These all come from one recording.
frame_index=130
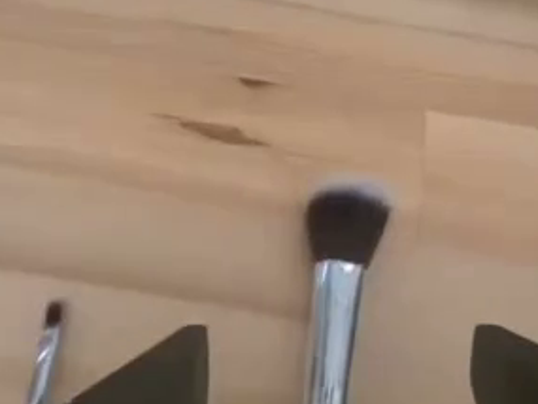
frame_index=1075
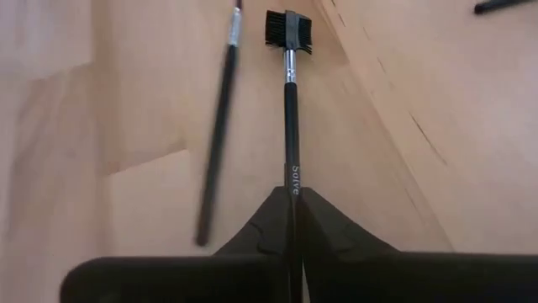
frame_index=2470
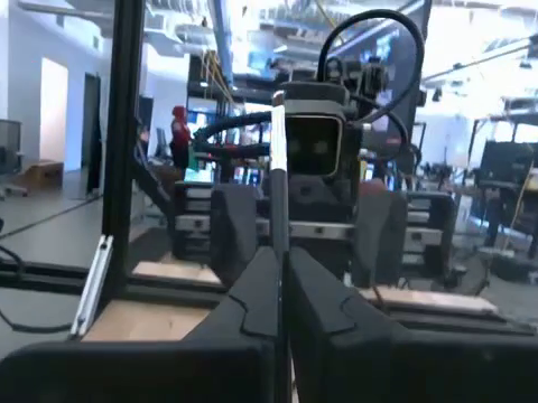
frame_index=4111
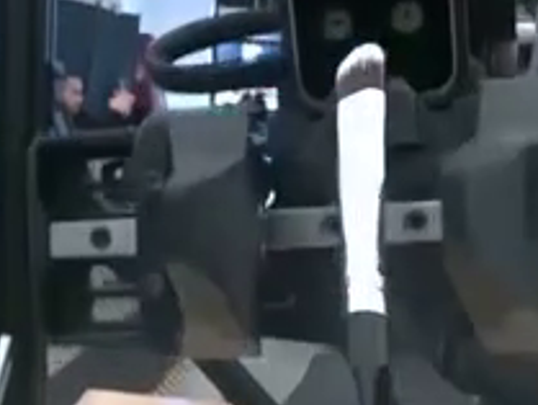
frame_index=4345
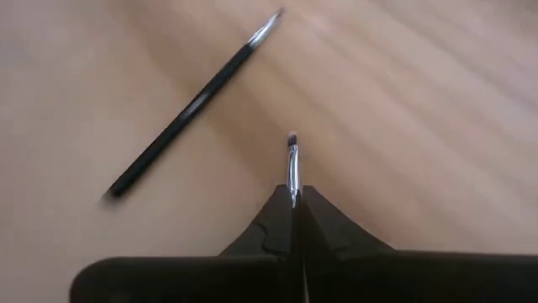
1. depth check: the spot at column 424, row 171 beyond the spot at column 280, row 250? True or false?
True.
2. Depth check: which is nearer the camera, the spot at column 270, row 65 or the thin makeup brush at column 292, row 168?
thin makeup brush at column 292, row 168
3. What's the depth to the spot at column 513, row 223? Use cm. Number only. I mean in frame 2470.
414.6
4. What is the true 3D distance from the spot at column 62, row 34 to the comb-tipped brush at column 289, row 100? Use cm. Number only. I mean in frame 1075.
16.5
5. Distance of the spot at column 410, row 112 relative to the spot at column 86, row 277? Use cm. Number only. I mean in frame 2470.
80.6
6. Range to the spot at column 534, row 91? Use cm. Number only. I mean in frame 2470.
418.6
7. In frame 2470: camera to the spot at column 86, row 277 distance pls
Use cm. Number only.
61.0
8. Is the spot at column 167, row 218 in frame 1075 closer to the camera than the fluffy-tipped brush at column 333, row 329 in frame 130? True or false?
True.
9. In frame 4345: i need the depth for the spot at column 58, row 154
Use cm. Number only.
11.1
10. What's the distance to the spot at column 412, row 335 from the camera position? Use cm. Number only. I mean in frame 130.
17.7
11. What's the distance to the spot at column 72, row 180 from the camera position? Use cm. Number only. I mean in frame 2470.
477.2
